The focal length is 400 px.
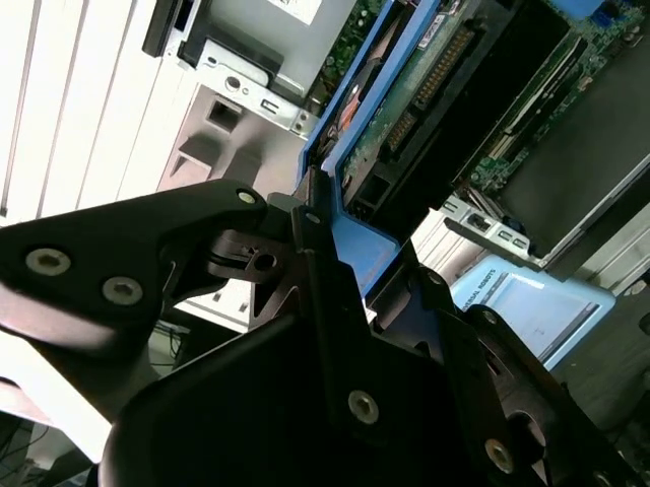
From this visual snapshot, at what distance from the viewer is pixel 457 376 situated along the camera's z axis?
8.3 centimetres

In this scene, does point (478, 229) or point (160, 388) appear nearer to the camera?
point (160, 388)

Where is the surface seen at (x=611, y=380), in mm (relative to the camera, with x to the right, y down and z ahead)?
(1369, 666, 1889)

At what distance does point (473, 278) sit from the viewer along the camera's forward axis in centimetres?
49.6

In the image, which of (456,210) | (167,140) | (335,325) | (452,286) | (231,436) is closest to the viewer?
(231,436)

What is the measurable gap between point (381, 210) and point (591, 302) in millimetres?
538

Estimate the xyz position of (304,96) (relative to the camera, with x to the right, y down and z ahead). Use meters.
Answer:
(-0.013, -0.097, 0.269)

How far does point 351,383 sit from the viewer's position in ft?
0.227

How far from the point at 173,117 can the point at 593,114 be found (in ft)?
1.377

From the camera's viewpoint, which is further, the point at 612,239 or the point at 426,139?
the point at 612,239

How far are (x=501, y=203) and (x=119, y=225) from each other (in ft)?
1.437

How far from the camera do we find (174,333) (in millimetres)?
1422

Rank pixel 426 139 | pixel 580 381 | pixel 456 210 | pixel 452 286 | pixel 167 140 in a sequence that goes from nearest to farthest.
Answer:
pixel 426 139
pixel 456 210
pixel 167 140
pixel 452 286
pixel 580 381

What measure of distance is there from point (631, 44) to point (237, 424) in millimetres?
482

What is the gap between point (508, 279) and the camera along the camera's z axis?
0.503 metres

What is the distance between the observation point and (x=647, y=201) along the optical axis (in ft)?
0.973

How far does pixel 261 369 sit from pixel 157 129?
16.94 inches

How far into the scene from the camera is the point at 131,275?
71mm

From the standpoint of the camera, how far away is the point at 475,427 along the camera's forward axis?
73mm

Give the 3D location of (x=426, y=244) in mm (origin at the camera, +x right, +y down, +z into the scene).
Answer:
(131, 4, 516)

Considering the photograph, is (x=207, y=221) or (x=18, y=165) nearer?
(x=207, y=221)

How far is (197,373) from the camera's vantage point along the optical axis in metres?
0.064

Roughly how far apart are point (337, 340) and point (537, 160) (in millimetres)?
421
